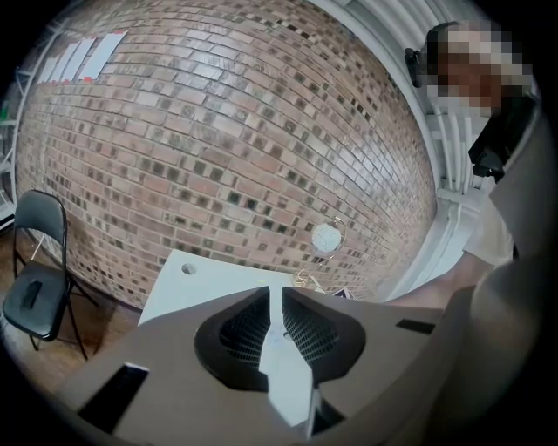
Which is farther from the spot the photo was taken from, the stand @ (302, 280) or the spot at pixel (191, 267)?
Farther: the stand @ (302, 280)
what depth is the spot at pixel (341, 191) at
Estimated at 680 mm.
The spot at pixel (202, 297) vs the spot at pixel (348, 204): is the first one farther from the camera? Write 1 for yes and 0 for no.
0
depth from camera for the spot at pixel (332, 207)
702 mm, roughly.
Quick sanity check: the spot at pixel (208, 179) more than 1000 mm out from the camera? Write 1 for yes and 0 for no.
0
